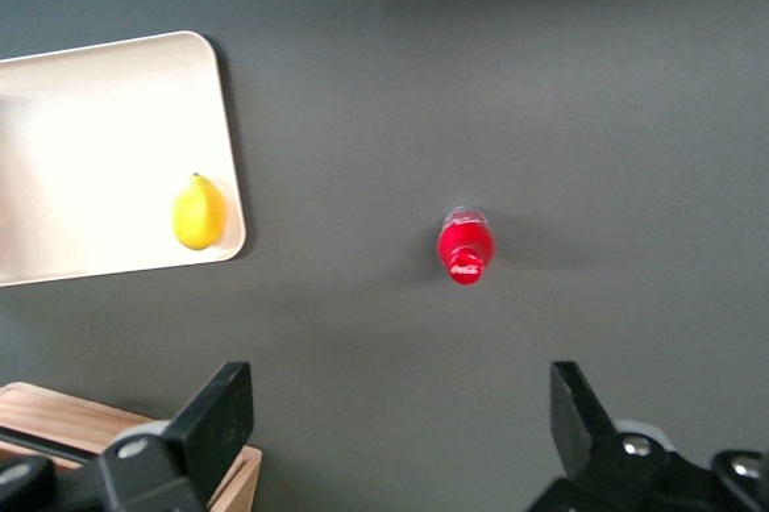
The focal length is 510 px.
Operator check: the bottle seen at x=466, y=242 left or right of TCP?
right

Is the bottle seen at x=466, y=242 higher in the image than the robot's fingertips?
yes

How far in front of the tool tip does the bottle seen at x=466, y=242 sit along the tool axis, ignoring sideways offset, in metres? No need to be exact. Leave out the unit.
0.27

